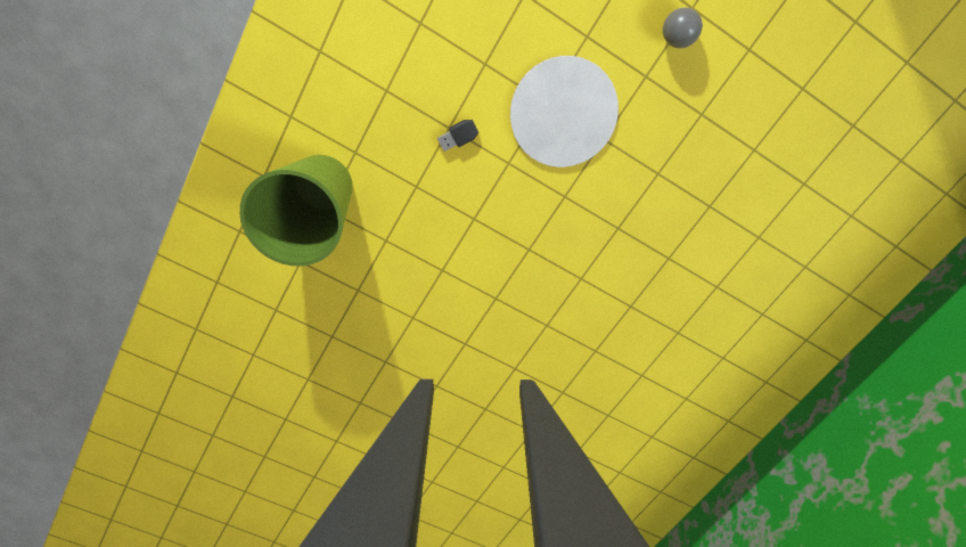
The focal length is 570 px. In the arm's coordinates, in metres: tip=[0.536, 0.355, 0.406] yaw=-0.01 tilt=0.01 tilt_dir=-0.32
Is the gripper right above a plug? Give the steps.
Plug: at (458, 135)
Where the gripper would land: (474, 143)
Error right in the picture ≈ -0.013 m
Error up in the picture ≈ 0.008 m
Picture right, in the arm's axes = (cos(yaw), sin(yaw)) = (cos(-0.01), sin(-0.01)) = (1.000, -0.010)
Picture up, in the arm's axes = (-sin(yaw), cos(yaw)) = (0.010, 1.000)
Move = error right · picture right + error up · picture up = -0.013 · (1.000, -0.010) + 0.008 · (0.010, 1.000) = (-0.013, 0.008) m
New position = tip + move = (0.536, 0.355) + (-0.013, 0.008) = (0.523, 0.363) m
Length of the move = √((-0.013)² + 0.008²) = 0.015 m
Lined up (within 0.02 m)? 0.015 < 0.02, so yes
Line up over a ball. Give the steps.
Ball: at (682, 27)
Where the gripper would land: (474, 143)
Error right in the picture ≈ 0.149 m
Error up in the picture ≈ 0.089 m
Picture right, in the arm's axes = (cos(yaw), sin(yaw)) = (cos(-0.01), sin(-0.01)) = (1.000, -0.010)
Picture up, in the arm's axes = (-sin(yaw), cos(yaw)) = (0.010, 1.000)
Move = error right · picture right + error up · picture up = 0.149 · (1.000, -0.010) + 0.089 · (0.010, 1.000) = (0.150, 0.088) m
New position = tip + move = (0.536, 0.355) + (0.150, 0.088) = (0.686, 0.443) m
Length of the move = √(0.150² + 0.088²) = 0.174 m
Lined up to begin with (within 0.02 m)? 0.174 ≥ 0.02, so no
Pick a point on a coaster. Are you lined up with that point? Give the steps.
Coaster: at (564, 111)
Where the gripper would land: (474, 143)
Error right in the picture ≈ 0.072 m
Error up in the picture ≈ 0.027 m
Picture right, in the arm's axes = (cos(yaw), sin(yaw)) = (cos(-0.01), sin(-0.01)) = (1.000, -0.010)
Picture up, in the arm's axes = (-sin(yaw), cos(yaw)) = (0.010, 1.000)
Move = error right · picture right + error up · picture up = 0.072 · (1.000, -0.010) + 0.027 · (0.010, 1.000) = (0.072, 0.026) m
New position = tip + move = (0.536, 0.355) + (0.072, 0.026) = (0.608, 0.381) m
Length of the move = √(0.072² + 0.026²) = 0.077 m
Lined up (within 0.02 m)? 0.077 ≥ 0.02, so no
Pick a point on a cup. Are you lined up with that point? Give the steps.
Cup: at (297, 210)
Where the gripper would land: (474, 143)
Error right in the picture ≈ -0.144 m
Error up in the picture ≈ -0.052 m
Picture right, in the arm's axes = (cos(yaw), sin(yaw)) = (cos(-0.01), sin(-0.01)) = (1.000, -0.010)
Picture up, in the arm's axes = (-sin(yaw), cos(yaw)) = (0.010, 1.000)
Move = error right · picture right + error up · picture up = -0.144 · (1.000, -0.010) + (-0.052) · (0.010, 1.000) = (-0.145, -0.051) m
New position = tip + move = (0.536, 0.355) + (-0.145, -0.051) = (0.391, 0.304) m
Length of the move = √((-0.145)² + (-0.051)²) = 0.154 m
Lined up (within 0.02 m)? 0.154 ≥ 0.02, so no
